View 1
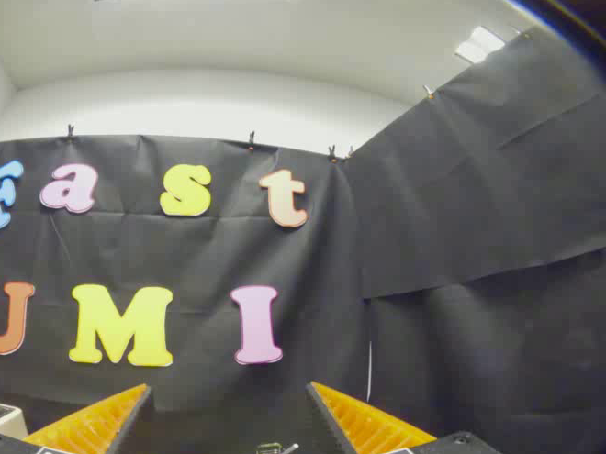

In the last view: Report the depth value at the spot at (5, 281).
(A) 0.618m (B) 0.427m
A
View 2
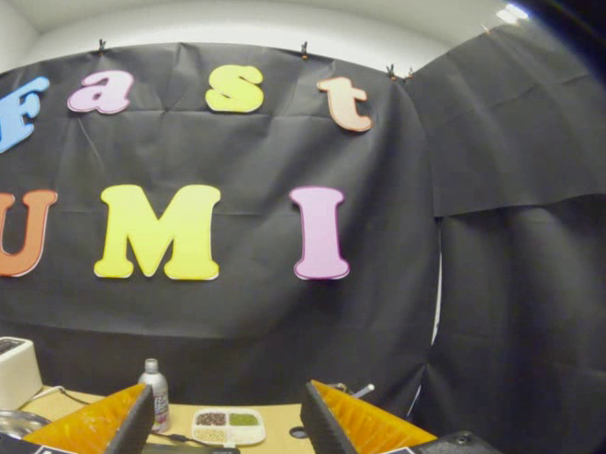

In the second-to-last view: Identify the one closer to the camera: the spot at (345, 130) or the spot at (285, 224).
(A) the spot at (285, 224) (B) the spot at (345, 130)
A
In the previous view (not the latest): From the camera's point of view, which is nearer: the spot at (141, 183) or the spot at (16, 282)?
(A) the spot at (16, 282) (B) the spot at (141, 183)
A
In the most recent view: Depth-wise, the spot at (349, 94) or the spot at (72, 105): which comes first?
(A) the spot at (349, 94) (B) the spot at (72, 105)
B
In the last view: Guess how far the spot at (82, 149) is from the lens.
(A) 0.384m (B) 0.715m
B
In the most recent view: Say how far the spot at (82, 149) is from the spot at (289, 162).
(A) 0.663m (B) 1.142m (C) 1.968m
A
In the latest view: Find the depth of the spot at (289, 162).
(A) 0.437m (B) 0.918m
B
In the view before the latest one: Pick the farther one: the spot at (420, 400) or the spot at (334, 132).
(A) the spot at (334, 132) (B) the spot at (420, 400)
A
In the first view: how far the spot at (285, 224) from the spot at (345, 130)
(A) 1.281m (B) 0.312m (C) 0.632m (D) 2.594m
A
